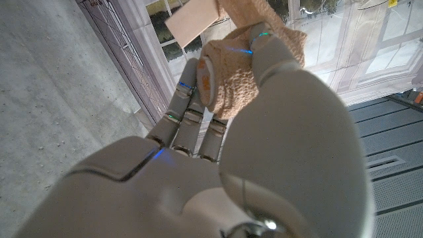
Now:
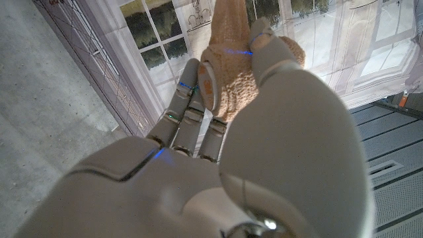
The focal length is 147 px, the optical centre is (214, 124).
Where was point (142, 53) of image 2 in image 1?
[163, 47]
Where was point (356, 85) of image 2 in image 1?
[360, 82]
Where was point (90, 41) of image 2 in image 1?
[121, 36]
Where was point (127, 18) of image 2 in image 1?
[151, 16]
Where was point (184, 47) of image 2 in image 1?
[199, 42]
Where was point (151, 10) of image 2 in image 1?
[172, 9]
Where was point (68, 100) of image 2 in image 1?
[101, 86]
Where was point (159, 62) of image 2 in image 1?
[177, 55]
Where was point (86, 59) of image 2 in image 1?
[117, 51]
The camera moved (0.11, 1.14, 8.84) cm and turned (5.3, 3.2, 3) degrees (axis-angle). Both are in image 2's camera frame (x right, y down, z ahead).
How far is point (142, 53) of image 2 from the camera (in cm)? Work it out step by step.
In image 1: (163, 47)
Lens distortion: small, but non-square pixels can throw off triangulation
Estimated depth ≈ 53.6 cm
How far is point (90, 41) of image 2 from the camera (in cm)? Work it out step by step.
In image 1: (121, 36)
Lens distortion: small, but non-square pixels can throw off triangulation
Estimated depth ≈ 47.7 cm
